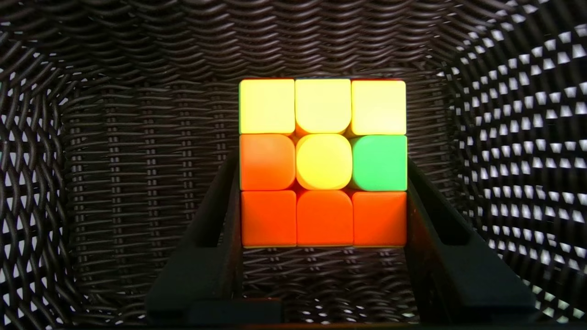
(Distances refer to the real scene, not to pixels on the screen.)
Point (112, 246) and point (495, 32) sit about 23.9 cm from each other.
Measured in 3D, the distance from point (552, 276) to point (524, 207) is 3.2 cm.
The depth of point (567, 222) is 12.6 cm.
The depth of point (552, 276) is 13.2 cm.
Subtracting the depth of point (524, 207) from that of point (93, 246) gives 2.4 cm.
